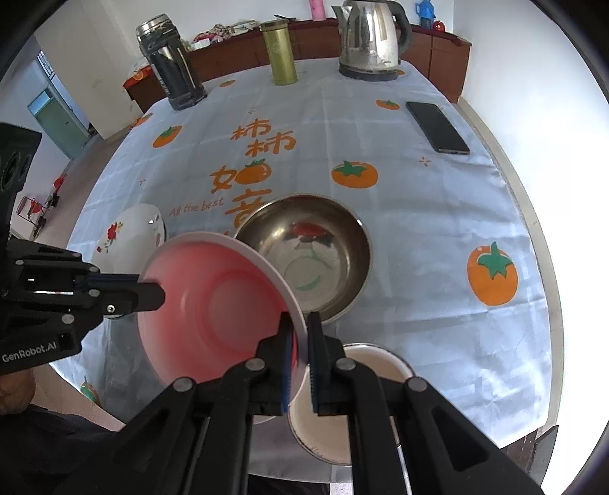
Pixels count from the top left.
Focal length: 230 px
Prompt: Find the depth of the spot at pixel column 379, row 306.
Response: 8.8 inches

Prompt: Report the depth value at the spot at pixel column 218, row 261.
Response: 5.5 inches

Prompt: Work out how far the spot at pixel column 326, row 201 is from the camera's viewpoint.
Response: 8.4 inches

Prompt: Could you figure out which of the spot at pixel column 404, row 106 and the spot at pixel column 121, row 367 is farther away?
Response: The spot at pixel column 404, row 106

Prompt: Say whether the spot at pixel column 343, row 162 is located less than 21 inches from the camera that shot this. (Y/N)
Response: Y

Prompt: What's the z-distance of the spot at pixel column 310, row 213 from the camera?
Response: 8.8 inches

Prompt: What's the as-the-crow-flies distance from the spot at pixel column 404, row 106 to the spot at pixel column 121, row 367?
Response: 26.6 inches

